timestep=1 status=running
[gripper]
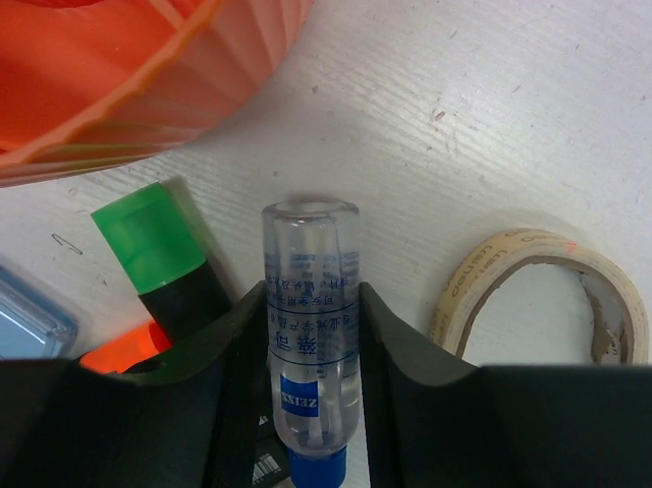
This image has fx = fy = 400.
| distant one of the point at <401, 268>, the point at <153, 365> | The point at <401, 268>. |
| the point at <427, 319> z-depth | 16cm. |
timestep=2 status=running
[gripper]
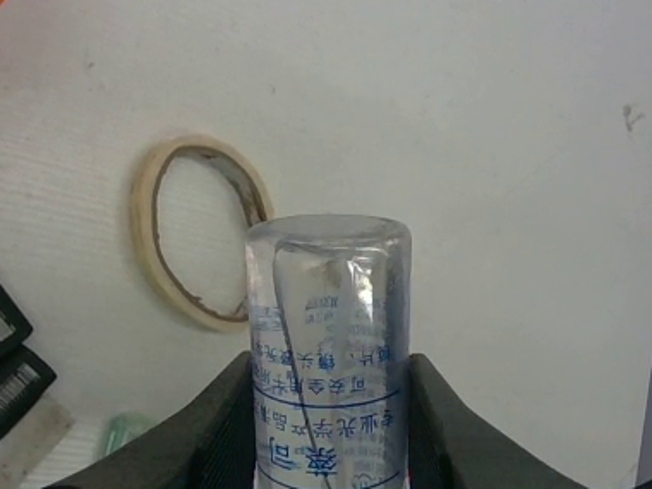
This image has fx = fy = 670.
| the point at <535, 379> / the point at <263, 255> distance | 46cm. |
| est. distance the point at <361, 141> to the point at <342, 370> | 32cm. |
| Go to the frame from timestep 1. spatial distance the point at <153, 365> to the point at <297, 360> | 6cm. |
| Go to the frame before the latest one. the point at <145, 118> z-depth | 6cm. |
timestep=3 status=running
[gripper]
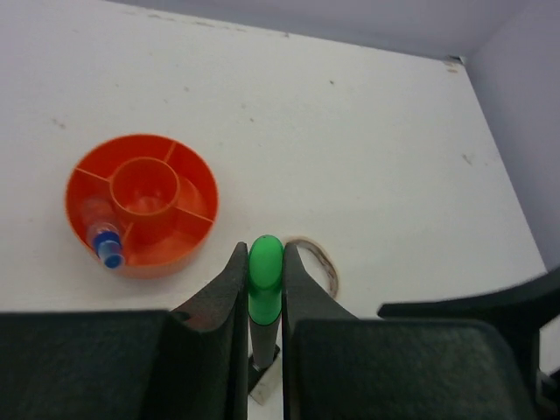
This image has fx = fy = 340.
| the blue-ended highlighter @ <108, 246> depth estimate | 29cm. |
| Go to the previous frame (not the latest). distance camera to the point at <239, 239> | 38cm. |
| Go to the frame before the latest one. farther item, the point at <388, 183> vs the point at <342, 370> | The point at <388, 183>. |
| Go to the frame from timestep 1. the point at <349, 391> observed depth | 14cm. |
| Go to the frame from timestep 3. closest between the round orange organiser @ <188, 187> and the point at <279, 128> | The round orange organiser @ <188, 187>. |
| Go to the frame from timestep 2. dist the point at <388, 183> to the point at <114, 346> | 20cm. |
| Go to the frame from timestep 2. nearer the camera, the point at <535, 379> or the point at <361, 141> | The point at <361, 141>. |
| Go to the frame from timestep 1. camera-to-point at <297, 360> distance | 13cm. |
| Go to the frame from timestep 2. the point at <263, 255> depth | 12cm. |
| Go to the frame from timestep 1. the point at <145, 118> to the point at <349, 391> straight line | 11cm. |
